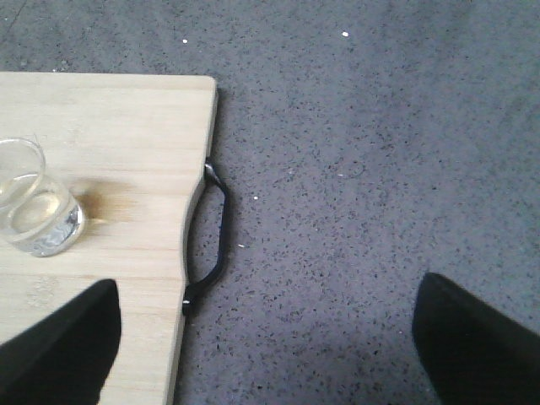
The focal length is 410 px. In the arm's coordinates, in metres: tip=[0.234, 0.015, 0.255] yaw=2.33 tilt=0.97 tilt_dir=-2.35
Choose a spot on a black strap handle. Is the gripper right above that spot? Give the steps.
Black strap handle: pixel (196, 288)
Where the gripper would land: (289, 394)
Offset right in the image ≈ -0.054 m
Offset up in the image ≈ 0.058 m
Image right, in the arm's axes = (cos(yaw), sin(yaw)) = (cos(2.33), sin(2.33)) = (-0.688, 0.725)
Image up, in the arm's axes = (-sin(yaw), cos(yaw)) = (-0.725, -0.688)
Move = offset right * image right + offset up * image up = -0.054 * (-0.688, 0.725) + 0.058 * (-0.725, -0.688) = (-0.005, -0.079) m
New position = tip + move = (0.234, 0.015) + (-0.005, -0.079) = (0.229, -0.064) m
Distance to move = sqrt((-0.005)^2 + (-0.079)^2) = 0.079 m
Lined up (within 0.02 m)? 0.079 >= 0.02, so no
